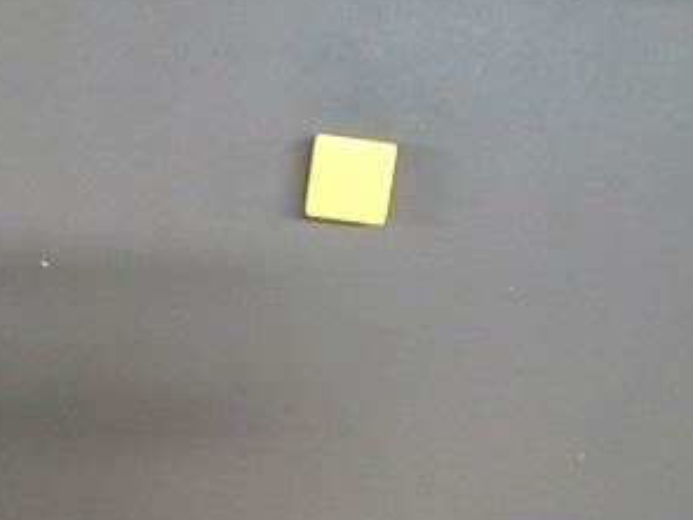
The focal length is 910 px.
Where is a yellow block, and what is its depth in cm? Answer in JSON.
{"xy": [348, 165], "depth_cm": 55.6}
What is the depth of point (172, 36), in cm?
58.6
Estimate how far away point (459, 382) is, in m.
0.62
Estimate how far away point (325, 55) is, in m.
0.58
